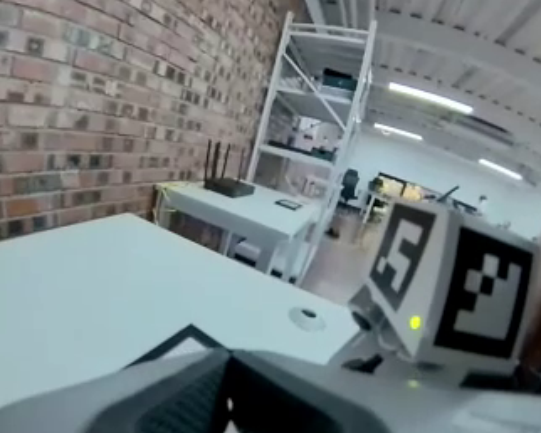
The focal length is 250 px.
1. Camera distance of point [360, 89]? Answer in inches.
approximately 60.5 in
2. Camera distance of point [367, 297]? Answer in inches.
approximately 6.5 in
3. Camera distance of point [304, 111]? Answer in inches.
approximately 88.7 in
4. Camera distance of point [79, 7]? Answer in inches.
approximately 17.7 in
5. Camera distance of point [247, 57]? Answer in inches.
approximately 54.1 in
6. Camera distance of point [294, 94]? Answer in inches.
approximately 69.9 in
